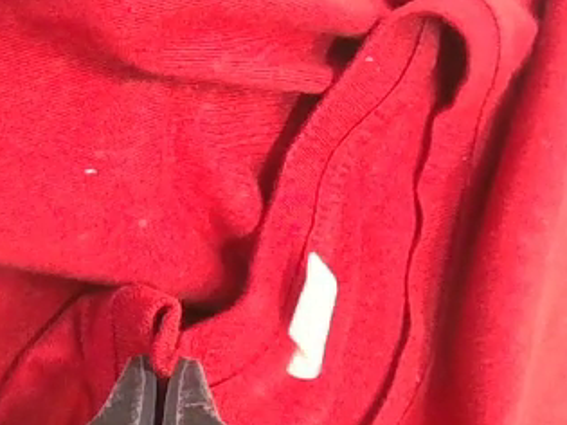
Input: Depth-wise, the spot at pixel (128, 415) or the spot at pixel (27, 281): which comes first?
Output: the spot at pixel (128, 415)
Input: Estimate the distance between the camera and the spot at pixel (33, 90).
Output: 5.5 inches
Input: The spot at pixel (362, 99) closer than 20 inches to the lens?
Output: yes
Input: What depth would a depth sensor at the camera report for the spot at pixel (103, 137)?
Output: 5.9 inches
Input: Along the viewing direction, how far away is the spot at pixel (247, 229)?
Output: 6.7 inches
